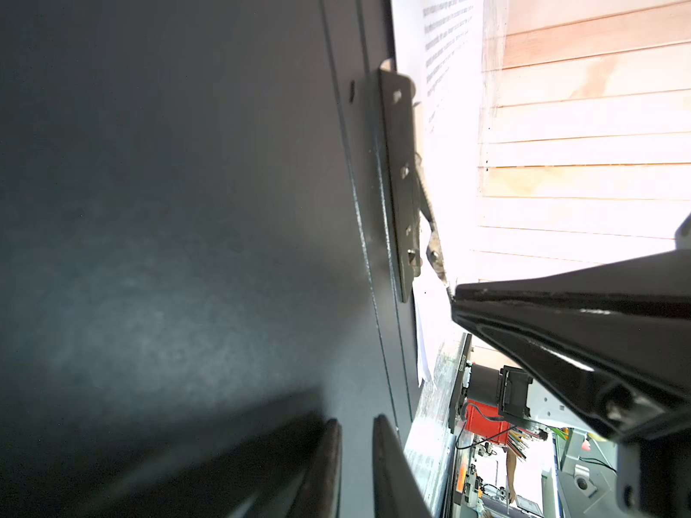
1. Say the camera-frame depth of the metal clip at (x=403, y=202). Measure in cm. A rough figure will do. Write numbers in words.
Eleven centimetres.
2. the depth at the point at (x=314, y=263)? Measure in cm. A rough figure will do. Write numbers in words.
Eight centimetres.
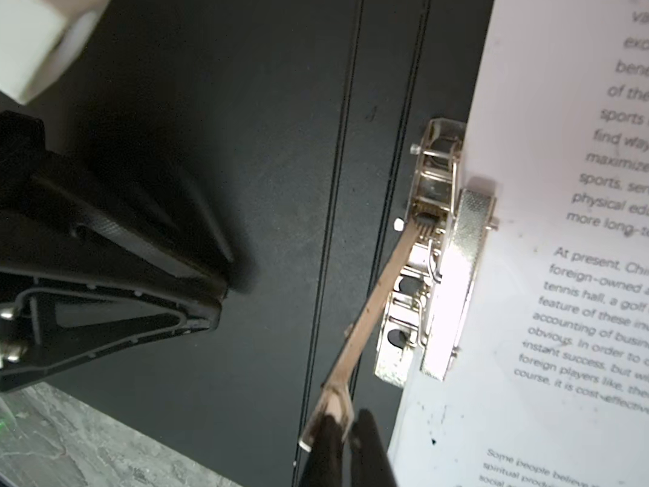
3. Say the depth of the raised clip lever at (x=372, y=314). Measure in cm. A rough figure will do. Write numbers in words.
Twelve centimetres.
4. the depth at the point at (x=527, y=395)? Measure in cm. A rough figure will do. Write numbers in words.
Fourteen centimetres.
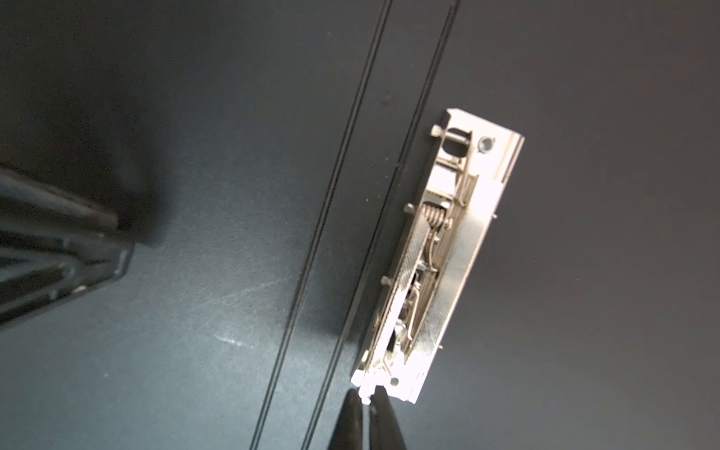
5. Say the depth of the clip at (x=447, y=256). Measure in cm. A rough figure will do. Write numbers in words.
Ten centimetres.
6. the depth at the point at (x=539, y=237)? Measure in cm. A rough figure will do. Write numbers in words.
Eleven centimetres.
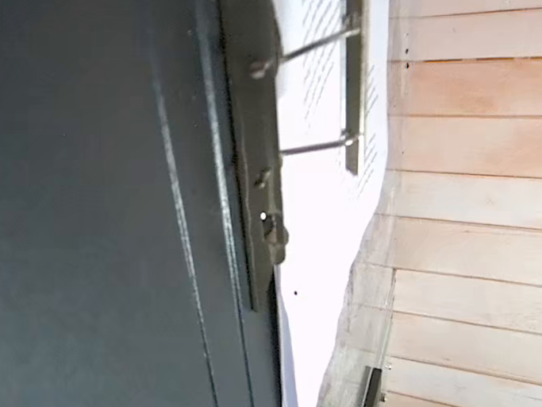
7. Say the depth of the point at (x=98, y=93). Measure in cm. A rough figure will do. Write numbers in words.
Seven centimetres.
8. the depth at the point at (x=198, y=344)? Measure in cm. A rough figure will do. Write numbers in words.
Eleven centimetres.
